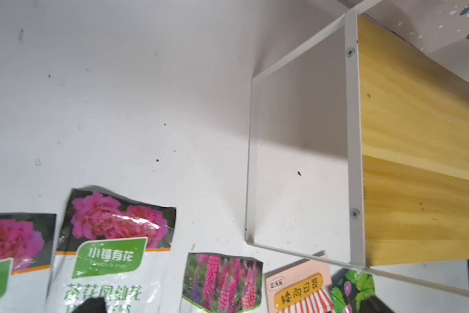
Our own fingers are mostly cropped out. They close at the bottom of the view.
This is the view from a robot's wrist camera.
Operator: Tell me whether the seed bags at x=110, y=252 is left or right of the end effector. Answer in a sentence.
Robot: The seed bags at x=110, y=252 is positioned to the gripper's left.
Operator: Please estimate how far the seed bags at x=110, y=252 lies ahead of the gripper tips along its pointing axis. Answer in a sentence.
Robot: The approach-axis offset between the TCP and the seed bags at x=110, y=252 is 4.9 in.
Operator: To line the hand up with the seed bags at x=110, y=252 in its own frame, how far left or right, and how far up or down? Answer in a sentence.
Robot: Aligning the claw with the seed bags at x=110, y=252 in the tool frame takes 4.5 in left and 4.1 in down.
